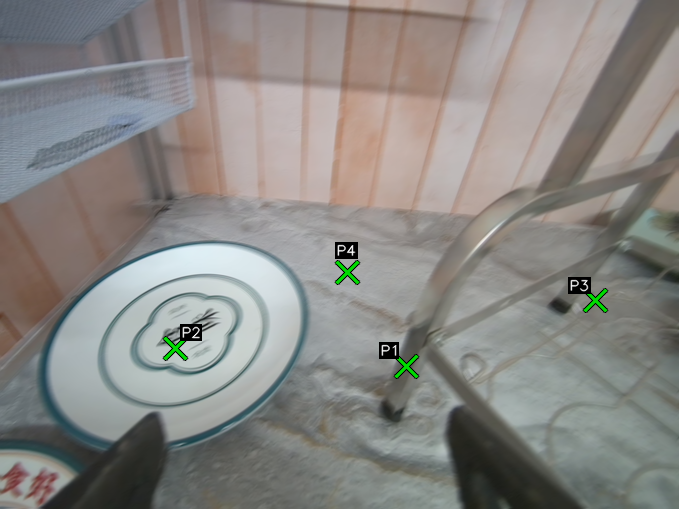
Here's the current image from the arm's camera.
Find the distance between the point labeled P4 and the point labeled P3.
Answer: 26.9 cm
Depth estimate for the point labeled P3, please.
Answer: I'd say 34.3 cm.
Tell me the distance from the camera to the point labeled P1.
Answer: Somewhere near 17.6 cm.
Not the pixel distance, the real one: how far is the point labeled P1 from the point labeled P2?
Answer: It's about 17.9 cm.
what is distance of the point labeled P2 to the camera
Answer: Somewhere near 21.7 cm.
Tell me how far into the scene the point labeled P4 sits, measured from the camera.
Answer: 32.9 cm.
